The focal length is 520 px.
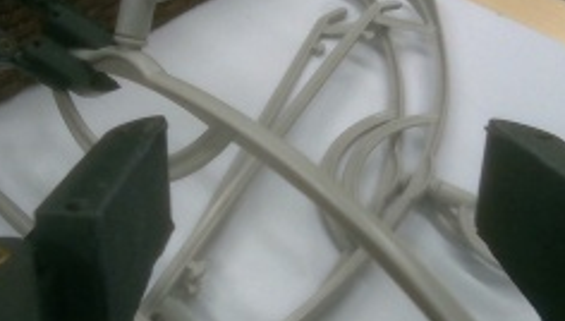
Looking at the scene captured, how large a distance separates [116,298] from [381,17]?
1.263ft

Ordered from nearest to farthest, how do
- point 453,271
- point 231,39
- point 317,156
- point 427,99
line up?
point 453,271 → point 317,156 → point 427,99 → point 231,39

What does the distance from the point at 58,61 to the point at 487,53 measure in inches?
13.21

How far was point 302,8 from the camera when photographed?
0.47 meters

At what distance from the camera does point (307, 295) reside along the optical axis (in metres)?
0.30

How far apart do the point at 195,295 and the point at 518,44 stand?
1.066 feet

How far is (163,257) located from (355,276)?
11.2 cm

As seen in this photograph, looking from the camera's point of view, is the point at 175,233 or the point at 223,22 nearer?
the point at 175,233

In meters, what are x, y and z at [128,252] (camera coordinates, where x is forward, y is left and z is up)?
(0.078, 0.023, -0.013)

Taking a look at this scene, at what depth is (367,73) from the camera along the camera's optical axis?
41.1cm

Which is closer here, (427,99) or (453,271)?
(453,271)

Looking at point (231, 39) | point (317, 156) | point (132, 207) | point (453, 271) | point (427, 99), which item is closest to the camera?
point (132, 207)

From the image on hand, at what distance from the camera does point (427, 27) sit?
0.42m

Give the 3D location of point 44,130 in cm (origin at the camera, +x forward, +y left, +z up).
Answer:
(38.1, 17.6, 2.2)

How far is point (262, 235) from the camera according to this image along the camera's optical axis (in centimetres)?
32.2

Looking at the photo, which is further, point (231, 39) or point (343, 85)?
point (231, 39)

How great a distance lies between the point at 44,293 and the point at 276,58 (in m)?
0.37

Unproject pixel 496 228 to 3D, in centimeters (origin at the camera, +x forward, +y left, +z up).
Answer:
(9.8, -4.0, -1.2)

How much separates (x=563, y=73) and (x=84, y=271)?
423mm

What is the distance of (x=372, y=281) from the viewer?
30.1 cm

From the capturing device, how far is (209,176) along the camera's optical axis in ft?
1.16

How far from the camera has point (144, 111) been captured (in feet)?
1.28

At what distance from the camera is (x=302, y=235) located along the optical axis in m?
0.32
